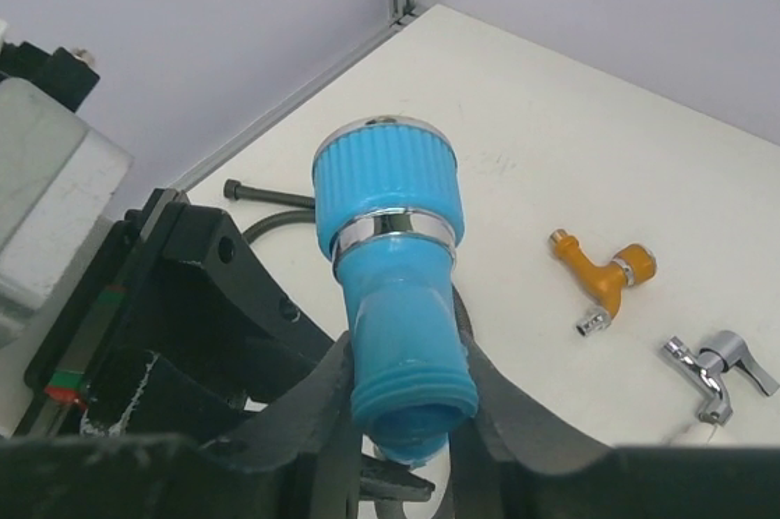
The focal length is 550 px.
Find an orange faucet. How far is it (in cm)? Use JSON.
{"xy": [631, 267], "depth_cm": 52.9}
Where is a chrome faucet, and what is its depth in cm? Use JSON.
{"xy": [724, 350], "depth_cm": 48.4}
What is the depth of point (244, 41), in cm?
68.6
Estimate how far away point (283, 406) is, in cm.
9.3
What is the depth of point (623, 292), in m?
0.549
